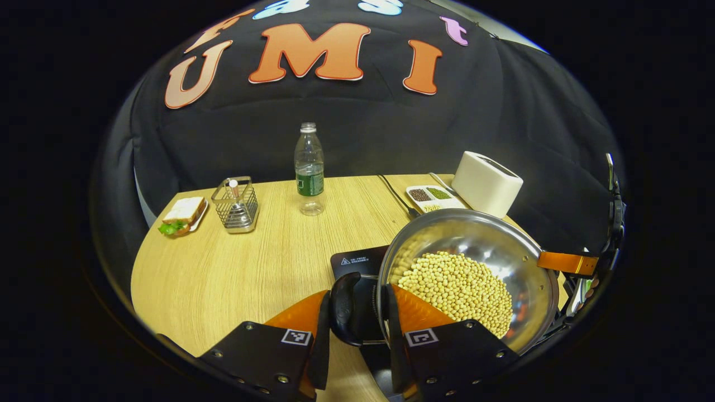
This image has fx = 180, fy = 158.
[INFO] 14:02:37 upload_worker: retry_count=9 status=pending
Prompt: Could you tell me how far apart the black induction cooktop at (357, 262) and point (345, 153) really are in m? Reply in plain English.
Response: From the black induction cooktop at (357, 262) to point (345, 153) it is 0.506 metres.

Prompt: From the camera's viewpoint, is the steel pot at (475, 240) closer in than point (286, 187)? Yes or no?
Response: Yes

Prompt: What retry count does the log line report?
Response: The log line reports a retry count of 9.

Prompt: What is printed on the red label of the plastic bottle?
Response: The label is green, not red.

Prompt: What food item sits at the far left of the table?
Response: A sandwich

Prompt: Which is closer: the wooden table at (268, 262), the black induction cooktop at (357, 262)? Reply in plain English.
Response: Between the wooden table at (268, 262) and the black induction cooktop at (357, 262), the one that comes first in depth is the black induction cooktop.

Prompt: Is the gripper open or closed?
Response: The gripper is partly open, with a black handle between its fingers.

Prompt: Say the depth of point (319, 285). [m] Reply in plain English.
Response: From where the picture was taken, point (319, 285) is about 0.262 metres away.

